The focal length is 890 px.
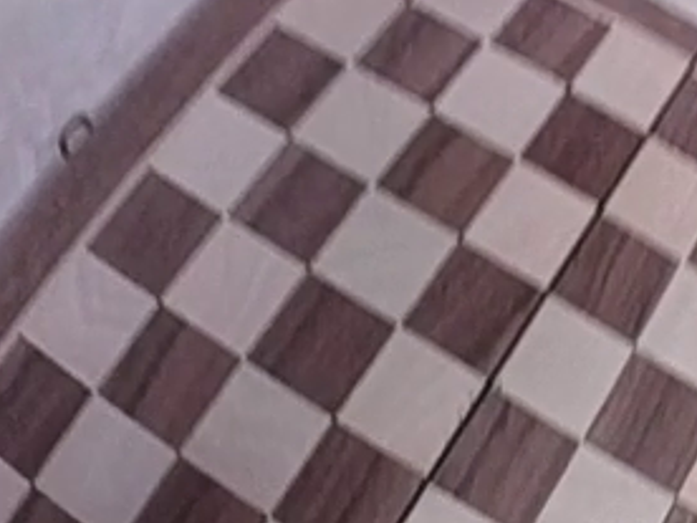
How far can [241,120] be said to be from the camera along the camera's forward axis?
26.7 cm

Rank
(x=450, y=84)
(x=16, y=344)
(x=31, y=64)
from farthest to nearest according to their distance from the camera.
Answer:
(x=31, y=64), (x=450, y=84), (x=16, y=344)

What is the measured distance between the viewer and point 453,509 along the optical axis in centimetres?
22.0

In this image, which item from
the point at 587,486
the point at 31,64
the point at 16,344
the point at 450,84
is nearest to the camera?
the point at 587,486

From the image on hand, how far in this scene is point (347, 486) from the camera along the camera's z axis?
0.224 m

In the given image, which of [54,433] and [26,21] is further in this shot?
[26,21]

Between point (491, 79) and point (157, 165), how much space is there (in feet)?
0.339

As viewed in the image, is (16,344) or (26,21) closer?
(16,344)

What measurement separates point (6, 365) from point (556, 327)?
0.155 metres

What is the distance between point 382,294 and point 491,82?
7.6 cm

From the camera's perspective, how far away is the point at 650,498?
21.8cm

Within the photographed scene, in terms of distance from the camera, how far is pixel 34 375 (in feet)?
0.789

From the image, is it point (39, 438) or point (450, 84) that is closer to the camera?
point (39, 438)

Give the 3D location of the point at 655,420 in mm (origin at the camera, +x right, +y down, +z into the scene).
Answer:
(82, 42, 226)

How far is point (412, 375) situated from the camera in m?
0.234

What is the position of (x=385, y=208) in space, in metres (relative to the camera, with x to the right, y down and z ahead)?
(0.010, -0.015, 0.253)

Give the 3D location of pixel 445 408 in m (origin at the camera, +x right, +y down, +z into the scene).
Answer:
(0.025, 0.038, 0.230)

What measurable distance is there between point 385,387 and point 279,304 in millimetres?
37

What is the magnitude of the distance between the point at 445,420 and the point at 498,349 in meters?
0.024

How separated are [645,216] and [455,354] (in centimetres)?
7.0

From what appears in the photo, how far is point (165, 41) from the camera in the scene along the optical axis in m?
0.309

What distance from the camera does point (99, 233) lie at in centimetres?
25.5

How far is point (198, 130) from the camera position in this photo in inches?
10.49
